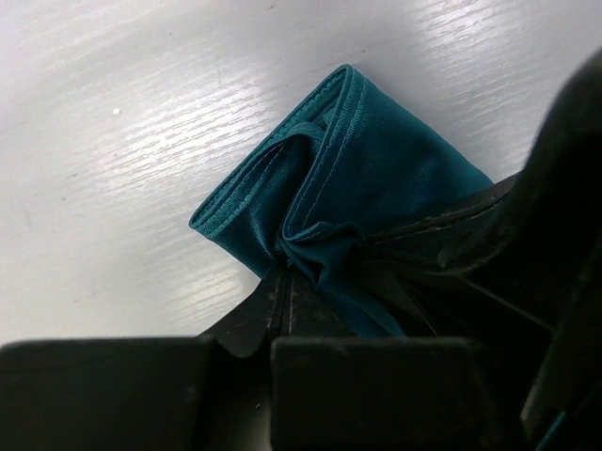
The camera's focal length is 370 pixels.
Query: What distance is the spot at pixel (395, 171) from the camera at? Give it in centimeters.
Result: 12.6 cm
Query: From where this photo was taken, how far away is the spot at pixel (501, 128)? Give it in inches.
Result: 5.4 in
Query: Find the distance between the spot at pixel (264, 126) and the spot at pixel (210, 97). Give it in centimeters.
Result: 2.2 cm
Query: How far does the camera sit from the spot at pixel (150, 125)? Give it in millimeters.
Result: 137 mm
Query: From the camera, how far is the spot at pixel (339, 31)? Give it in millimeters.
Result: 127 mm
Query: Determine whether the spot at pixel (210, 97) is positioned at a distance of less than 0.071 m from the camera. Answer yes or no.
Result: no
